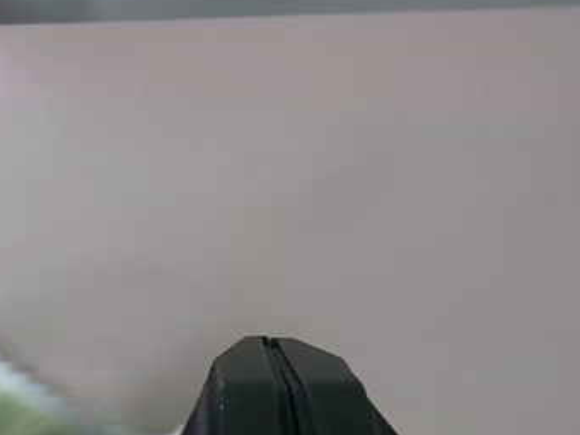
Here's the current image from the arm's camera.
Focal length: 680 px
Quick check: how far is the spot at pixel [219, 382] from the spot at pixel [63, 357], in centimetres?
About 18.9 cm

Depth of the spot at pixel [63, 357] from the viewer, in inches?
About 9.6 in

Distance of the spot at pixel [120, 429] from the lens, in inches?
About 8.3 in

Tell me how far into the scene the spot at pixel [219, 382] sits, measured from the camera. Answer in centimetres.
About 7.4 cm

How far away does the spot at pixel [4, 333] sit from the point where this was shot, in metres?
About 0.259 m

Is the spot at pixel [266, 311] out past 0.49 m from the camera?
No

